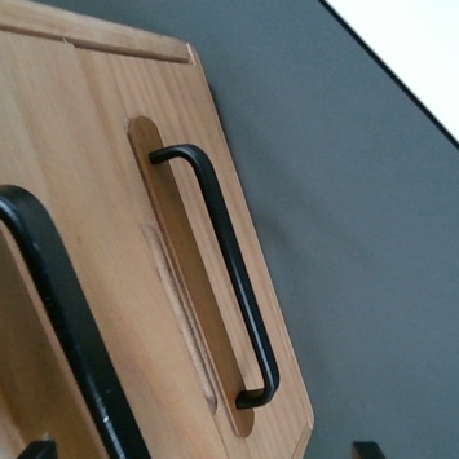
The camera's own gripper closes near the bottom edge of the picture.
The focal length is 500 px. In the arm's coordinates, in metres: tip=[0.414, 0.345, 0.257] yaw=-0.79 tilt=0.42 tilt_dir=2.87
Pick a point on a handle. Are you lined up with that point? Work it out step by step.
Handle: pixel (13, 204)
Where the gripper would land: (344, 238)
Gap right in the picture ≈ -0.055 m
Gap up in the picture ≈ 0.075 m
Picture right, in the arm's axes = (cos(yaw), sin(yaw)) = (cos(-0.79), sin(-0.79)) = (0.704, -0.710)
Picture up, in the arm's axes = (-sin(yaw), cos(yaw)) = (0.710, 0.704)
Move = gap right × picture right + gap up × picture up = -0.055 × (0.704, -0.710) + 0.075 × (0.710, 0.704) = (0.015, 0.092) m
Goal = tip + move = (0.414, 0.345) + (0.015, 0.092) = (0.429, 0.437) m
Length of the move = √(0.015² + 0.092²) = 0.093 m
Lined up (within 0.02 m)? 0.093 ≥ 0.02, so no
